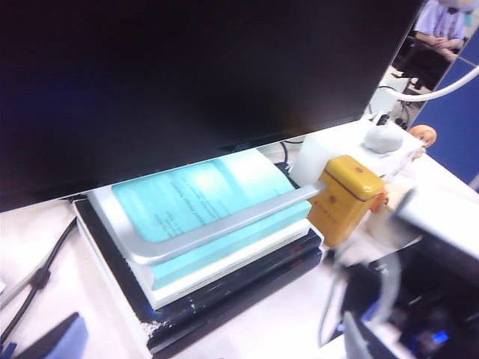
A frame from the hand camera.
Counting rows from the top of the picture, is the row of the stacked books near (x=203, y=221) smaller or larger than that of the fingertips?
smaller

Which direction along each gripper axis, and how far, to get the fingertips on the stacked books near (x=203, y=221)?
left 45 mm, down 164 mm, forward 271 mm

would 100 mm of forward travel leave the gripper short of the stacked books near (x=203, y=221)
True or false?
true

